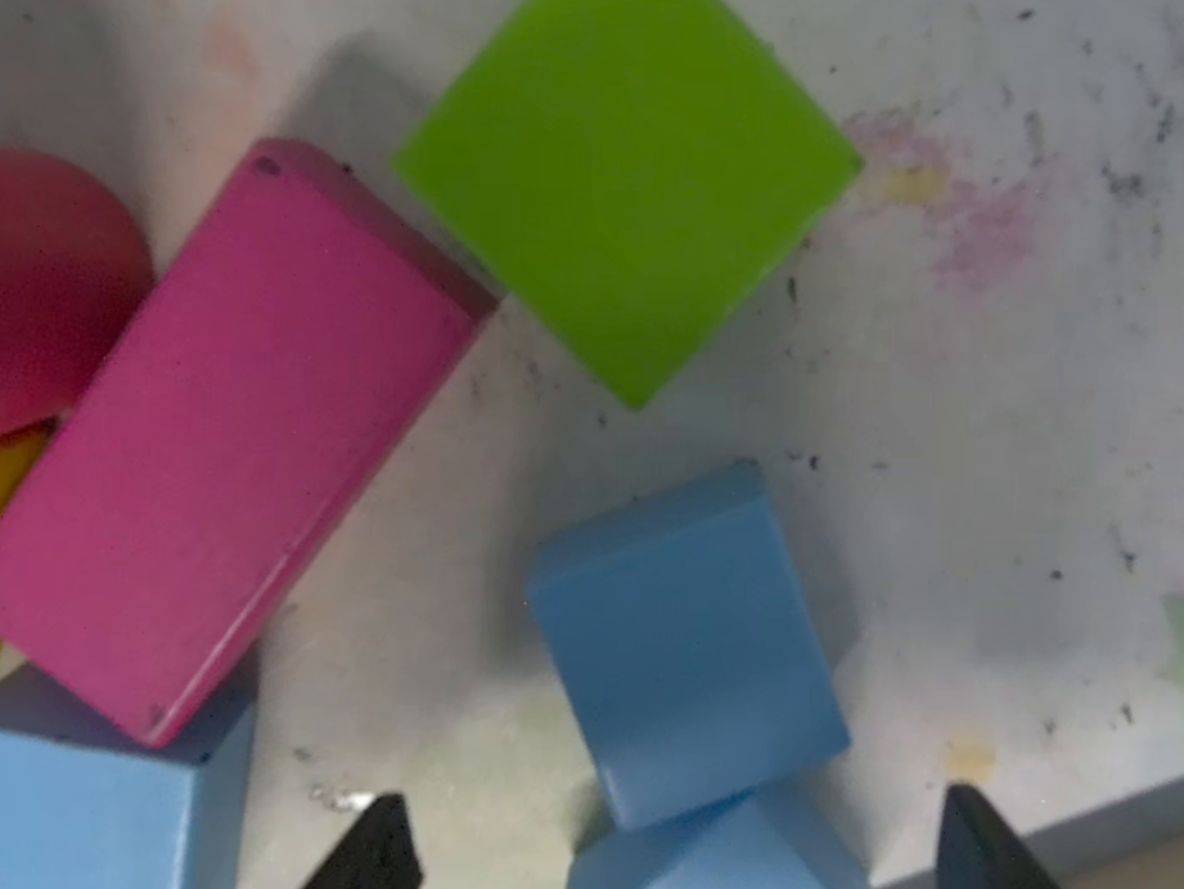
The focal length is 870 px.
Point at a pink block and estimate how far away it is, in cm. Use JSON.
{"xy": [305, 326], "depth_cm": 9.0}
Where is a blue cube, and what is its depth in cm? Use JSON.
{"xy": [91, 830], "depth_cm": 9.9}
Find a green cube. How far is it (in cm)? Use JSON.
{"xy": [622, 155], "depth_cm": 7.5}
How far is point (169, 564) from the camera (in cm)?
9.4
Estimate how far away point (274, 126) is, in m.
0.10
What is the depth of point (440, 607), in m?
0.11
